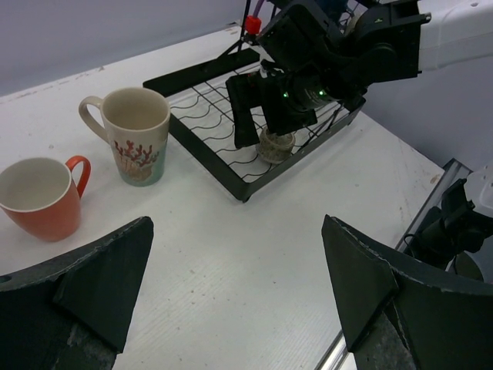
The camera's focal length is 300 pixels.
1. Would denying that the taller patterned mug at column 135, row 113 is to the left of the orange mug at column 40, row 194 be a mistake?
no
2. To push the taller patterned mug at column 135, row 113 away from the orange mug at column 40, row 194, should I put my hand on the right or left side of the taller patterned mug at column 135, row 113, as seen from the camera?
left
